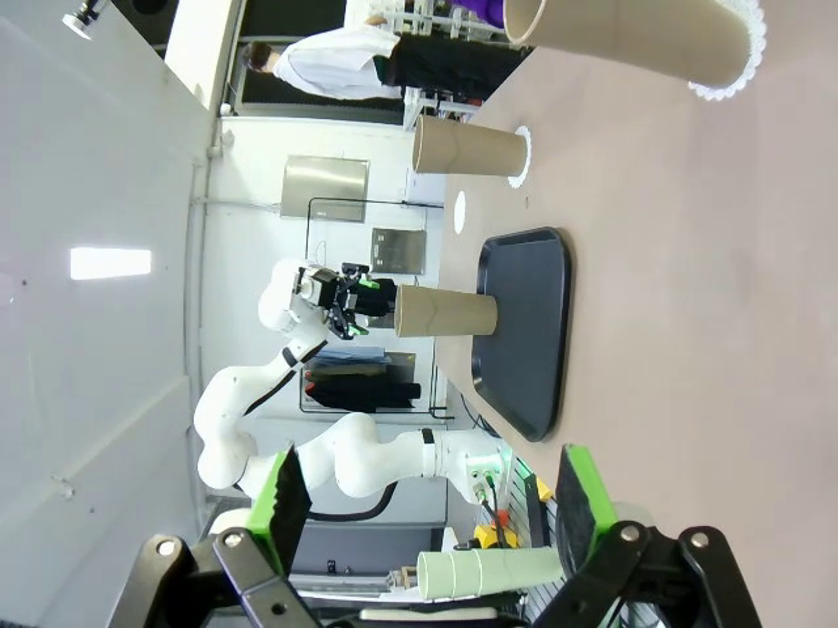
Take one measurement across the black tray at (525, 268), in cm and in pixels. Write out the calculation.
Physical size ≈ 26.1 cm
Opposite edges: (513, 425), (528, 232)
Size in pixels = √((528 - 513)² + (425 - 232)²) = 194 px
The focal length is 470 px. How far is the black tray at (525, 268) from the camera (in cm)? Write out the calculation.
Distance from the camera = focal length × physical size / size in pixels = 470 × 26.1 / 194 = 63.2 cm
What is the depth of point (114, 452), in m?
2.536
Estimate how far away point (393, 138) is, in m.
4.356
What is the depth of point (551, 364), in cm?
52.1
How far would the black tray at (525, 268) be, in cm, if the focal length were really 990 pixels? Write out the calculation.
Distance from the camera = focal length × physical size / size in pixels = 990 × 26.1 / 194 = 133.2 cm
